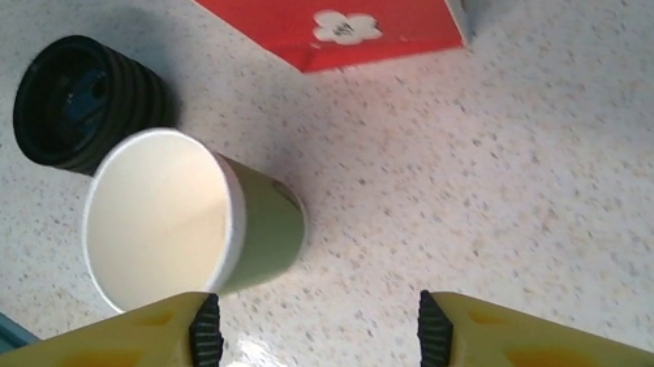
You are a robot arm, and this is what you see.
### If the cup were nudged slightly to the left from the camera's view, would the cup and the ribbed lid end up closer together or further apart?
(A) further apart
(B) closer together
(B) closer together

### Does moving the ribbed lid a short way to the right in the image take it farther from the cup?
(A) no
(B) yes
(A) no

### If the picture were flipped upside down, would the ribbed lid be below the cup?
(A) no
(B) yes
(B) yes

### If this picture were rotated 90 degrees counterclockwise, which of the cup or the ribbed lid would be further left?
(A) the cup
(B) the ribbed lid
(B) the ribbed lid

